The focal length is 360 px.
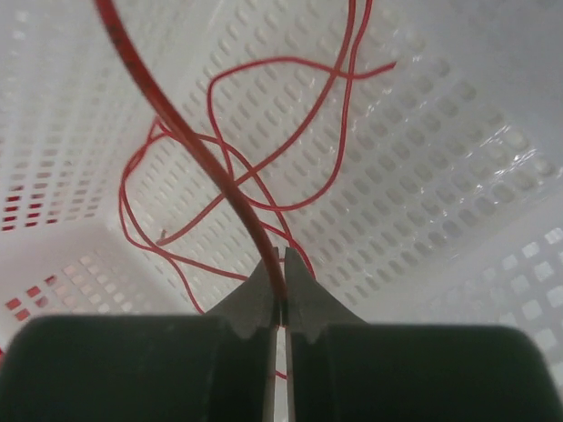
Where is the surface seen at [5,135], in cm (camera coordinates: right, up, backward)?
(-15.0, 4.1, -19.5)

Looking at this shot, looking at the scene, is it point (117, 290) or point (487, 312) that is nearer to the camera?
point (487, 312)

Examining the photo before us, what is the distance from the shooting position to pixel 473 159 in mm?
166

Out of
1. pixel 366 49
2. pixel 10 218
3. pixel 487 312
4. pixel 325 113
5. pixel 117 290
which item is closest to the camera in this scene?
pixel 487 312

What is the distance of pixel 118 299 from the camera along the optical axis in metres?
0.294

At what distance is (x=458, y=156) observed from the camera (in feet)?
0.553

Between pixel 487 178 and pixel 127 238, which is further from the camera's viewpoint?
pixel 127 238

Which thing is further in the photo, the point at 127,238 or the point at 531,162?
the point at 127,238

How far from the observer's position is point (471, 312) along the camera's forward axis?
0.517ft

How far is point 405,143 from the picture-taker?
178 millimetres

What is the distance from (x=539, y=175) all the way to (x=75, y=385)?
18.4cm

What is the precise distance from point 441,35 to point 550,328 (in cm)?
12.5

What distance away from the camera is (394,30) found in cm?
16.4

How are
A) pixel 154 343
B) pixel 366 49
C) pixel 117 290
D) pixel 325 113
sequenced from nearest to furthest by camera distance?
1. pixel 154 343
2. pixel 366 49
3. pixel 325 113
4. pixel 117 290

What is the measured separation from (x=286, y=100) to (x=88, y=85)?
11.2cm

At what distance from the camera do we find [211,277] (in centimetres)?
28.3

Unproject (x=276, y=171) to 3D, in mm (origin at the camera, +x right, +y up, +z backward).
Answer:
(-2, 25, -219)

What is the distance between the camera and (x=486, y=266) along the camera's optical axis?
6.52 inches

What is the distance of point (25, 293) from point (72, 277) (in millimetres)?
32

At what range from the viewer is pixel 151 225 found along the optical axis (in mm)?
295

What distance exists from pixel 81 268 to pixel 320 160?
0.717 feet

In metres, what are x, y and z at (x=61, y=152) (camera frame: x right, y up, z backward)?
(-0.142, 0.038, -0.231)

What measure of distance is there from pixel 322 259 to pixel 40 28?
0.186 m
